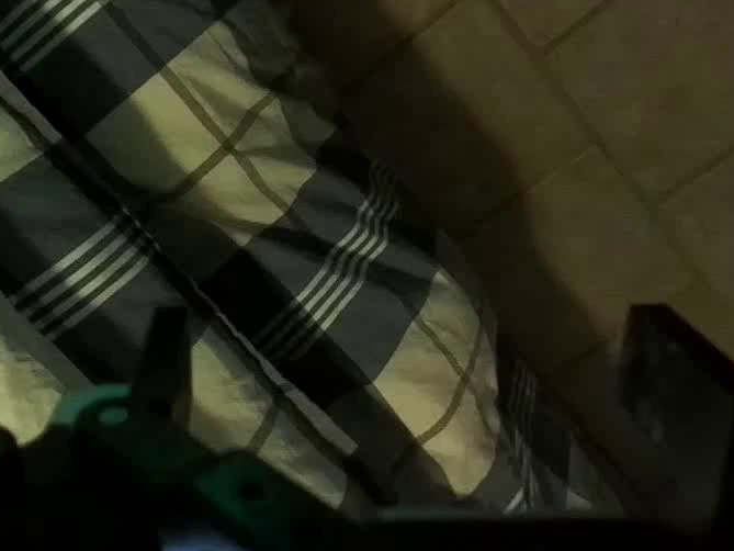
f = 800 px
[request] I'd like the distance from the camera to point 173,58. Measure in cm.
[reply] About 58.2 centimetres.
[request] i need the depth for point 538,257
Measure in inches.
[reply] About 54.8 inches.
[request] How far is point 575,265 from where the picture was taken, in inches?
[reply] About 55.2 inches.
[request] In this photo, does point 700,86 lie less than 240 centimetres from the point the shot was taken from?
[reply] Yes.
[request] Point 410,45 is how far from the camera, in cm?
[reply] About 122.1 centimetres.
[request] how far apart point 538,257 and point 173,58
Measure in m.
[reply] About 0.923 metres.
